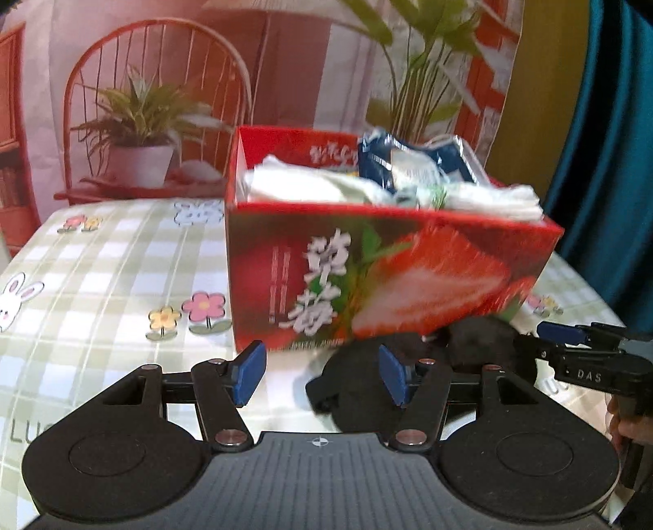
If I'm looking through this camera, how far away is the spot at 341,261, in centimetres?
18.4 cm.

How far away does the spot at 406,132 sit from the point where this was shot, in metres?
About 0.497 m.

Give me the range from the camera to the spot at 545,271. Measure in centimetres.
Approximately 41.1 cm.

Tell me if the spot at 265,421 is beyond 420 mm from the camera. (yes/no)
No

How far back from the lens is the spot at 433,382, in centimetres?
8.5 cm, roughly.

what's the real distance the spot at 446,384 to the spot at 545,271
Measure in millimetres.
Straight line: 472 mm.

